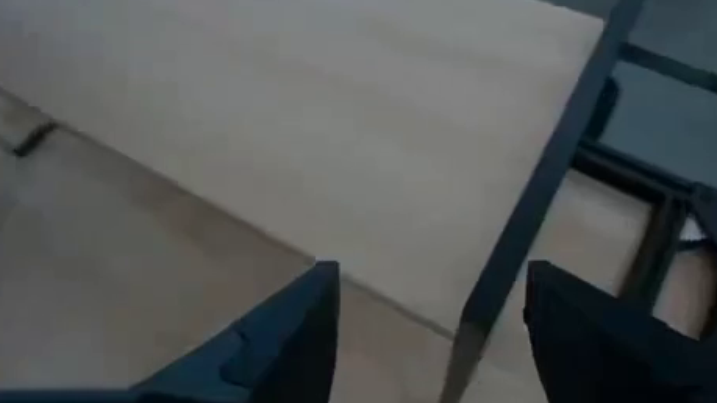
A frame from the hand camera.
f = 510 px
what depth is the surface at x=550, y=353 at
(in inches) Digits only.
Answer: 3.4
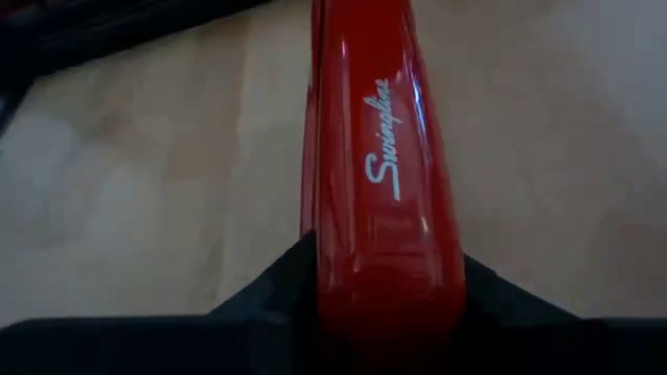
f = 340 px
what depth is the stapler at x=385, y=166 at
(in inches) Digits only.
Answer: 2.7
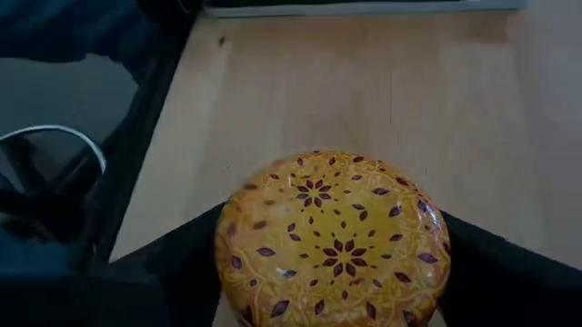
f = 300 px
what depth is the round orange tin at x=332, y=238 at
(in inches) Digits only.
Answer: 2.8
